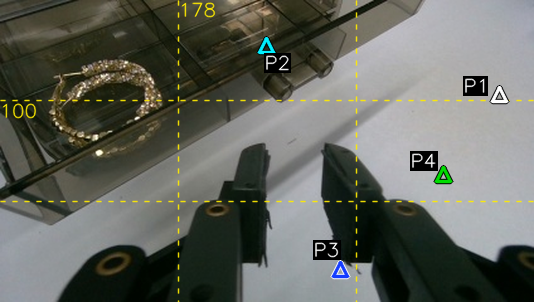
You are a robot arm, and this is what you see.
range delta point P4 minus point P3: 1.4 inches
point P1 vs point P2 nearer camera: point P2
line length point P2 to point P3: 6.5 inches
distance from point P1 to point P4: 4.4 inches
